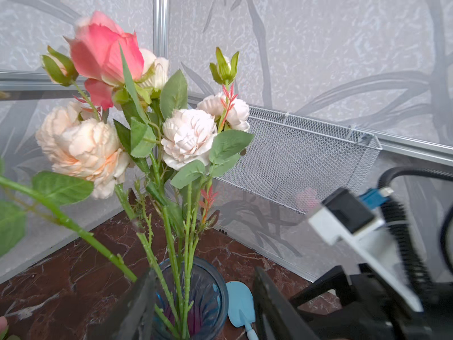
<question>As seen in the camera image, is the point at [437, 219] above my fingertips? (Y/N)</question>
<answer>Y</answer>
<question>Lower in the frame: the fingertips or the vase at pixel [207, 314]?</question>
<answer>the vase at pixel [207, 314]</answer>
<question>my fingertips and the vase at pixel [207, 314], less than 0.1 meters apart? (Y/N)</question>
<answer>N</answer>
